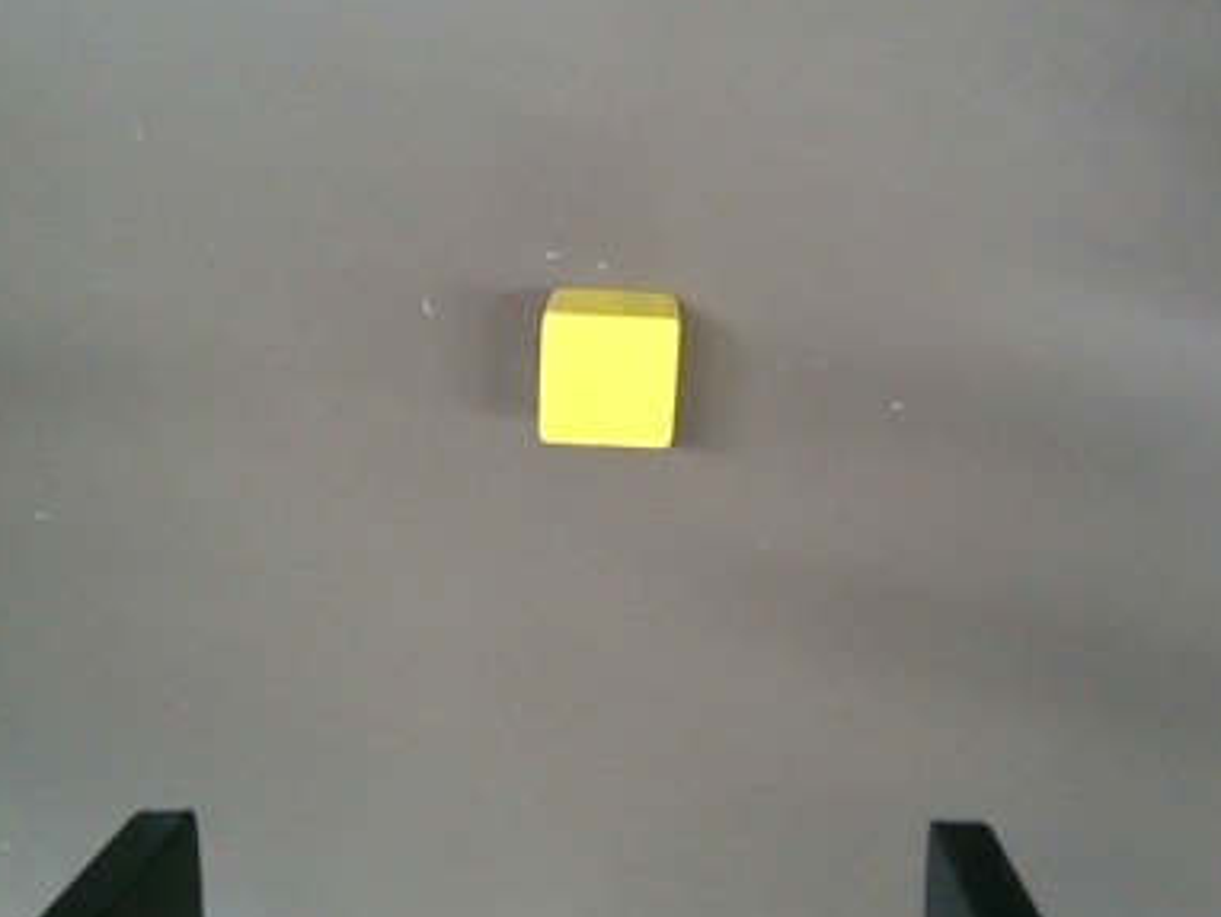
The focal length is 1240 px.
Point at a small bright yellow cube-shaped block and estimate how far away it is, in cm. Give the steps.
Position in the image: (608, 365)
Opposite edges: (610, 289), (610, 448)
Span in the image = 448 - 289 = 159 px
Physical span ≈ 6.1 cm
Depth = focal length × physical span / span in the image = 1240 × 6.1 / 159 = 47.6 cm
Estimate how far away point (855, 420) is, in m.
0.501
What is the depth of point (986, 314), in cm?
48.7
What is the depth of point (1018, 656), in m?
0.529
